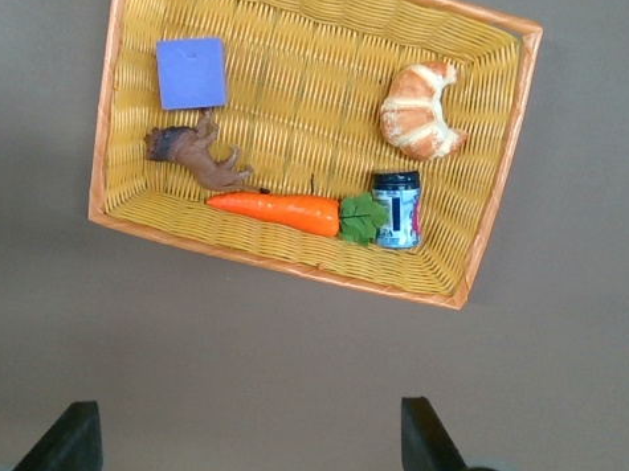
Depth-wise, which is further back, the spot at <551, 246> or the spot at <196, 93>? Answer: the spot at <551, 246>
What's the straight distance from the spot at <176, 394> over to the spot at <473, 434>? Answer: about 36.1 centimetres
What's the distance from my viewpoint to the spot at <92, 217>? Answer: about 48.6 centimetres
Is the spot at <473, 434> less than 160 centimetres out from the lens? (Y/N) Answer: Y
